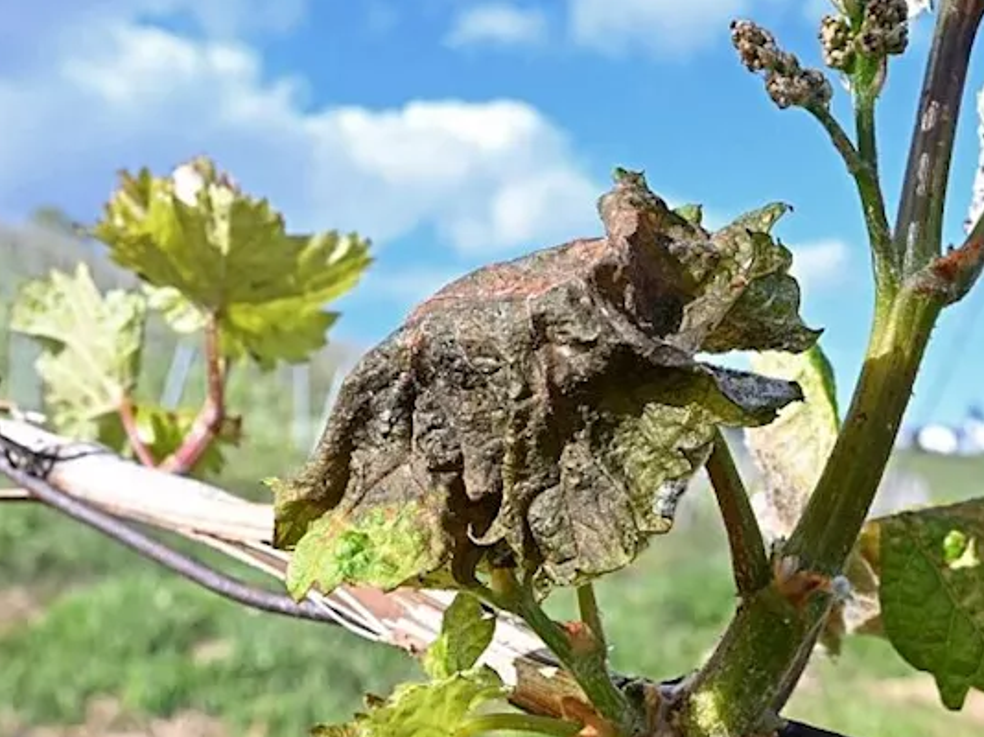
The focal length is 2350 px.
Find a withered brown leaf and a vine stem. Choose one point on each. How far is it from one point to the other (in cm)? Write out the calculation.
Withered brown leaf: at (548, 404), depth ≈ 31.9 cm
Vine stem: at (835, 502), depth ≈ 33.8 cm
Offset across the image ≈ 4.5 cm
Depth offset = 33.8 − 31.9 = 1.9 cm
Distance = √(offset across the image² + depth offset²) = √(4.5² + 1.9²) = 4.9 cm
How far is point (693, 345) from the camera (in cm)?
31.8
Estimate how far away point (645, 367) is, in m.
0.319
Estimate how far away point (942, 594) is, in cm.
39.5
